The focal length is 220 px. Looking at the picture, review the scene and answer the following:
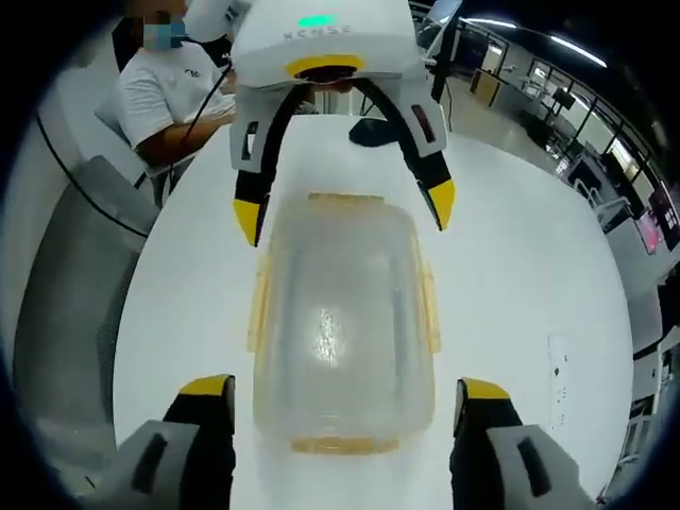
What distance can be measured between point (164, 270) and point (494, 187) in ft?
1.76

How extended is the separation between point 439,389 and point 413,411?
1.46 inches

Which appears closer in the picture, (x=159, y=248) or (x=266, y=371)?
(x=266, y=371)

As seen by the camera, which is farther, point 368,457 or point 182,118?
point 182,118

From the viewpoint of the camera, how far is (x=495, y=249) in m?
0.25

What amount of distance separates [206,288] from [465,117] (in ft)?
10.38

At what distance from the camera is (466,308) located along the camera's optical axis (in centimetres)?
21.6

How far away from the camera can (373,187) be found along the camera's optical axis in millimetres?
288

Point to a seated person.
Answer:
[170,96]

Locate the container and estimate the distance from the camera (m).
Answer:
(342, 319), 0.198 m

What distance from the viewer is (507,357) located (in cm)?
19.0

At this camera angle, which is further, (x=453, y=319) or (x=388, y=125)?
(x=388, y=125)

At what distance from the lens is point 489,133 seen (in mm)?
1893

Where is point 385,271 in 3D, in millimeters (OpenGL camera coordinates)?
(44, -1, -221)

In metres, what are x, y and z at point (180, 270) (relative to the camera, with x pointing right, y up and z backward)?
(-0.196, 0.000, -0.222)

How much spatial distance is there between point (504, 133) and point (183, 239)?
3.53m

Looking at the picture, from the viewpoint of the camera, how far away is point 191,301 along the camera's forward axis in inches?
8.15

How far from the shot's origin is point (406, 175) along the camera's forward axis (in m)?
0.31

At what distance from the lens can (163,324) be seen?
0.627 ft
